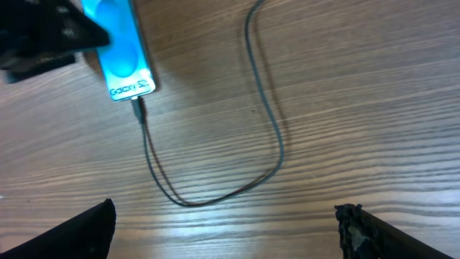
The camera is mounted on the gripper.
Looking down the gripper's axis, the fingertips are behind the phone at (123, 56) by 228 millimeters.
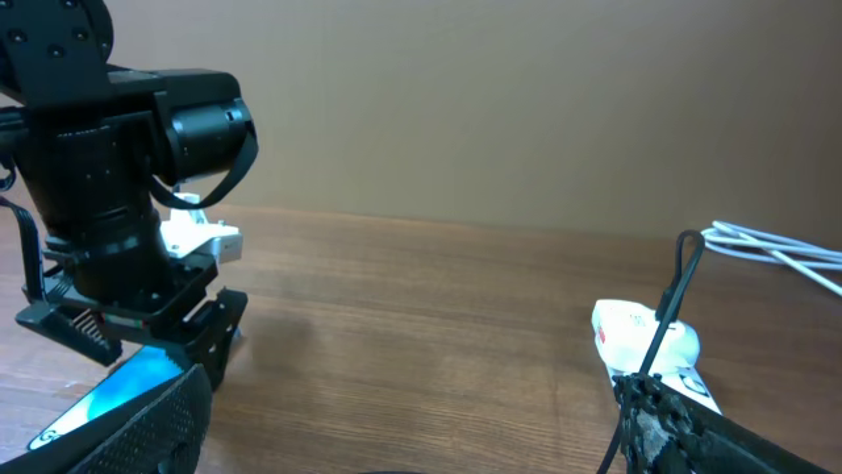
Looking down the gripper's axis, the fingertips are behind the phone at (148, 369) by 189 millimeters.
